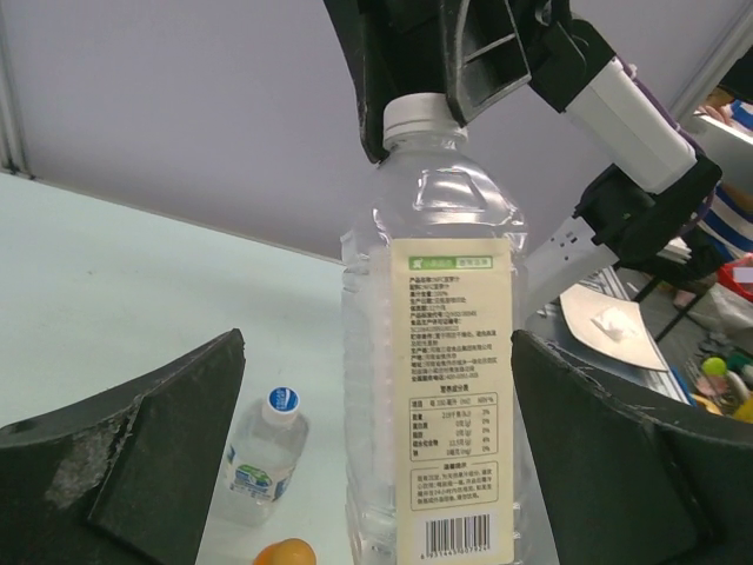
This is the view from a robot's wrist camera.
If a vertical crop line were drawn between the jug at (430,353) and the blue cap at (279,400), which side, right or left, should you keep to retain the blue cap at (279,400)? Left
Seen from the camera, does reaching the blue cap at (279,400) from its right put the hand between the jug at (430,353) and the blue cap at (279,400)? Yes
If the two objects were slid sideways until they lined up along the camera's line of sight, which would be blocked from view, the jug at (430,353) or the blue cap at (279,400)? The blue cap
